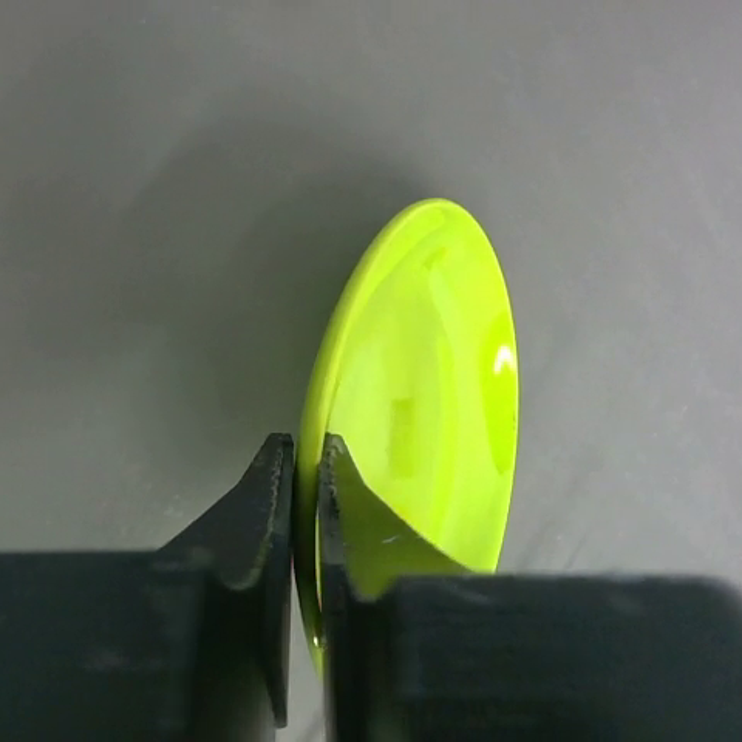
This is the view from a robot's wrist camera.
For alignment with the lime-green plate seen at x=415, y=367, the direction of travel is right.
The gripper's remaining advance to be level with the lime-green plate seen at x=415, y=367 is 4.8 cm.
